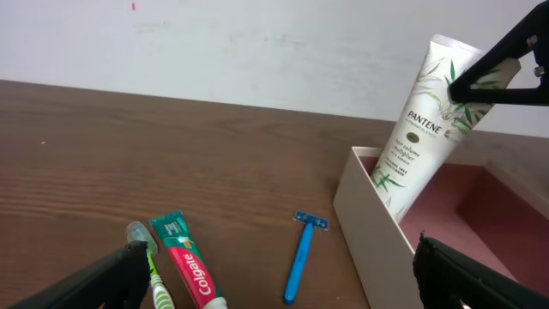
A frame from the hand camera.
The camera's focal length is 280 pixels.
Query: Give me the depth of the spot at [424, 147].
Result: about 9.7 in
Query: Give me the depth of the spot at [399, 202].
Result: about 10.9 in
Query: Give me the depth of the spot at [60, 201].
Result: about 12.1 in
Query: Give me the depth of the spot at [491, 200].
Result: about 13.3 in
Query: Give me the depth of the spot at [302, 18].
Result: about 20.4 in
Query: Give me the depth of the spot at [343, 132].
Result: about 22.1 in
